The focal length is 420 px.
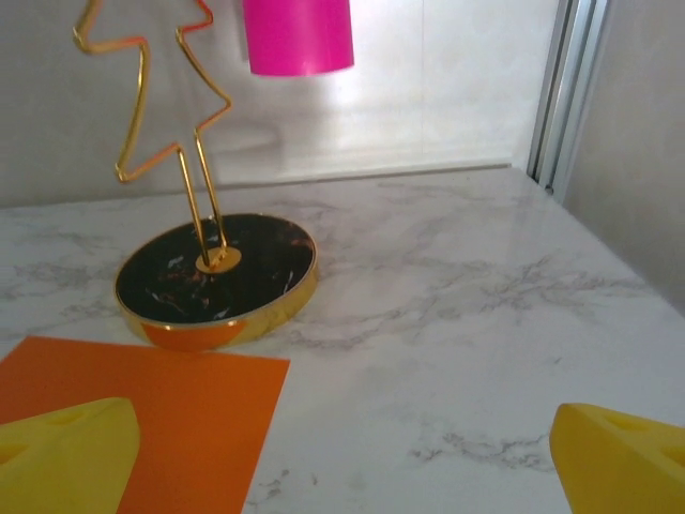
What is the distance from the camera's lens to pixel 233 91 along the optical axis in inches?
17.48

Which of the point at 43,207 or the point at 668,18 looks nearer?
the point at 668,18

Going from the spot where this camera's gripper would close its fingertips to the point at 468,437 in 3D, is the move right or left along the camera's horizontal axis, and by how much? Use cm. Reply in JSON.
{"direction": "right", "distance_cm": 6.5}

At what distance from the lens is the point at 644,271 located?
0.372 m

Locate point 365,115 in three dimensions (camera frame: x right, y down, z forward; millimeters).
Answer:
(26, -163, 472)

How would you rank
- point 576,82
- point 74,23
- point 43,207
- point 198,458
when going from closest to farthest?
point 198,458 < point 74,23 < point 576,82 < point 43,207

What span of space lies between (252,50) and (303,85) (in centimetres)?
13.9

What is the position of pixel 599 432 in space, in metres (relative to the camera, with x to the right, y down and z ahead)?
(0.048, 0.032, 0.077)

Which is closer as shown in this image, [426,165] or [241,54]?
[241,54]

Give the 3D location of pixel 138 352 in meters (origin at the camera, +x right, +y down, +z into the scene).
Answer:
(-0.136, 0.062, 0.280)

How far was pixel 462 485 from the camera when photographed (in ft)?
0.654

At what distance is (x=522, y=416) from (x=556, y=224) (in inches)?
8.94

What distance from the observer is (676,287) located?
33.8 centimetres

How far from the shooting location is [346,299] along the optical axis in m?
0.317

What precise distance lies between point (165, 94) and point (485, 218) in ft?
1.150

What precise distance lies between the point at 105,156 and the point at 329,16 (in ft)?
1.018

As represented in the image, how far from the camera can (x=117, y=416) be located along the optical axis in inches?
3.42

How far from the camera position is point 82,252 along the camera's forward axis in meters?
0.389

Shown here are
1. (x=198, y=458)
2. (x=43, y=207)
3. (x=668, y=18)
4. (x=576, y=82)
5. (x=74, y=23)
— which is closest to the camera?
(x=198, y=458)

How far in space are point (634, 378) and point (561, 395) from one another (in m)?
0.048

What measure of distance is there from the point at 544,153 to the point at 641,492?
0.488 meters

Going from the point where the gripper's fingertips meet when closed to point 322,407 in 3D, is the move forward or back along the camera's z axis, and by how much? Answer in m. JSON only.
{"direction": "forward", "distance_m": 0.146}

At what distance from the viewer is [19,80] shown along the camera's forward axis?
41.4cm

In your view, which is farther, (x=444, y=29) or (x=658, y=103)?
(x=444, y=29)

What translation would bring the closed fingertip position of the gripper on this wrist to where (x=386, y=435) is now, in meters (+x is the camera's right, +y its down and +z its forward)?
(0.023, 0.057, 0.130)

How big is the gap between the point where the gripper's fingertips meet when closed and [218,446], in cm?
15.7

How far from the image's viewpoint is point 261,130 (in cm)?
46.9
